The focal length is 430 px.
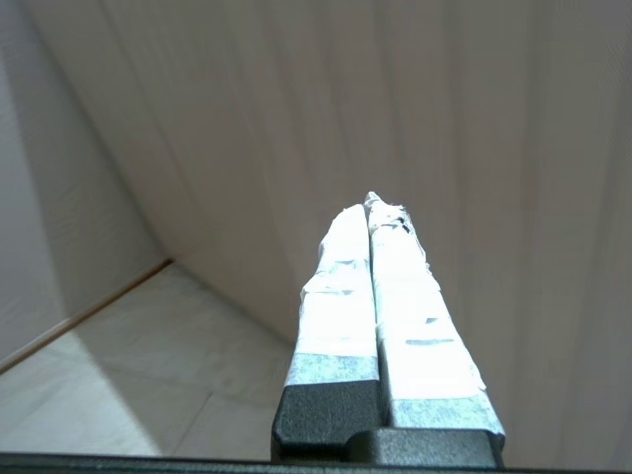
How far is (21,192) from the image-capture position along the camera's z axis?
42.80 inches

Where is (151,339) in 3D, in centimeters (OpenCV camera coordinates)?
(-44.3, 27.7, 115.9)

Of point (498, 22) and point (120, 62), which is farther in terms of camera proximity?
point (120, 62)

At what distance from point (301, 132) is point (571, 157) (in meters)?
0.299

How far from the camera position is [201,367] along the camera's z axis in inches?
40.65

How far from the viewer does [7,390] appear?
112.4 centimetres

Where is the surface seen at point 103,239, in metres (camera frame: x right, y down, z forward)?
(-0.625, 0.010, 1.271)

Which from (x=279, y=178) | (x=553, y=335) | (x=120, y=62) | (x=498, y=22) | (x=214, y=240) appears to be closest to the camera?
(x=498, y=22)

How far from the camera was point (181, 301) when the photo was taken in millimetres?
1265

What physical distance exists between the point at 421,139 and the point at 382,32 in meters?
0.096

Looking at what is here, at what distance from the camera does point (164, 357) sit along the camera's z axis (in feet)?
3.577

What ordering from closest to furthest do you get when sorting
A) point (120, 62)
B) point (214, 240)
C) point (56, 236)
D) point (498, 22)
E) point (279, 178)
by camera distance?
point (498, 22) → point (279, 178) → point (120, 62) → point (214, 240) → point (56, 236)

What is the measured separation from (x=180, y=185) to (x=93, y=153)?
435mm

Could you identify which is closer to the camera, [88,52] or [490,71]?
[490,71]

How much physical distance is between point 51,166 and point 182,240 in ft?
1.241

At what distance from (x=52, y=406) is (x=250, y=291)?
56.6 cm

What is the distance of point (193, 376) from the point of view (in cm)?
101.4

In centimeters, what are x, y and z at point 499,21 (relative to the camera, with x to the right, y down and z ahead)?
(12.3, -14.5, 27.8)

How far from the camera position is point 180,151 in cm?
79.8

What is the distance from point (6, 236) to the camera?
3.581ft

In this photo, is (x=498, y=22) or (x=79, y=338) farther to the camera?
(x=79, y=338)

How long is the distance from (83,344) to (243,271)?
23.84 inches

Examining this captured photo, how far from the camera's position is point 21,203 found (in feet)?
3.589
